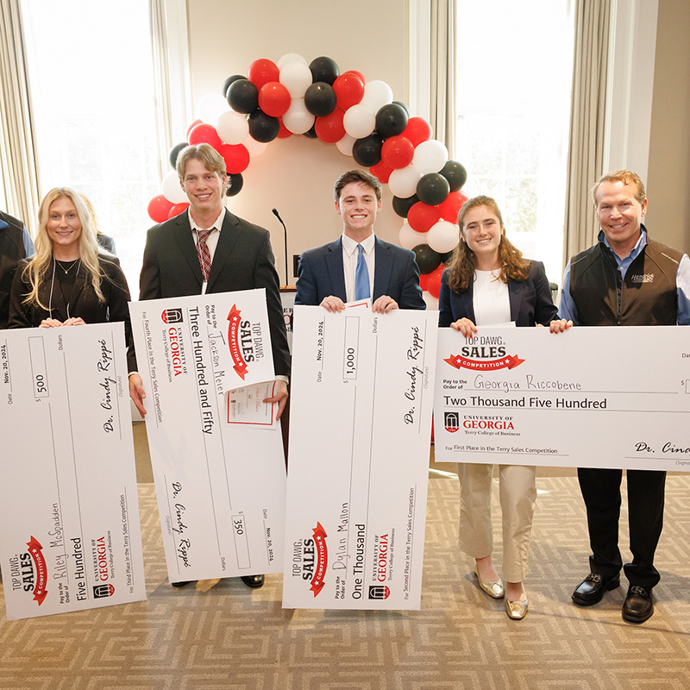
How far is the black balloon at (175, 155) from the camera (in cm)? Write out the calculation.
Edges: (185, 142), (172, 167)
Real span ≈ 19.5 cm
Span in pixels = √((185 − 172)² + (167 − 142)²) = 28 px
Focal length ≈ 580 px
Depth = focal length × real span ÷ span in pixels = 580 × 19.5 ÷ 28 = 403.9 cm
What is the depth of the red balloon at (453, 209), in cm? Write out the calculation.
Edges: (459, 190), (445, 220)
Real span ≈ 22.0 cm
Span in pixels = √((459 − 445)² + (220 − 190)²) = 33 px
Depth = focal length × real span ÷ span in pixels = 580 × 22.0 ÷ 33 = 386.7 cm
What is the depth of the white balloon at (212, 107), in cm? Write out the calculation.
Edges: (201, 120), (224, 97)
Real span ≈ 22.6 cm
Span in pixels = √((224 − 201)² + (120 − 97)²) = 33 px
Depth = focal length × real span ÷ span in pixels = 580 × 22.6 ÷ 33 = 397.2 cm
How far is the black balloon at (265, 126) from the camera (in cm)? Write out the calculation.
Edges: (260, 109), (260, 142)
Real span ≈ 22.4 cm
Span in pixels = 142 − 109 = 33 px
Depth = focal length × real span ÷ span in pixels = 580 × 22.4 ÷ 33 = 393.7 cm
